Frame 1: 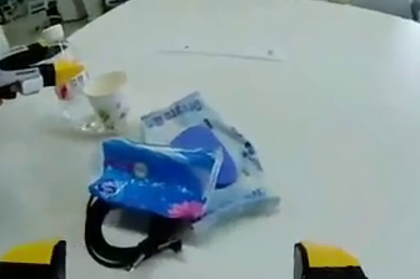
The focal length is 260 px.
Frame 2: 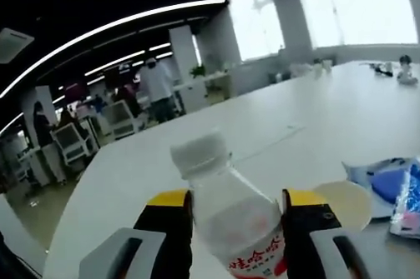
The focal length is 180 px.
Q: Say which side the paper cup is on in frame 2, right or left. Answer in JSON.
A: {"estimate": "right"}
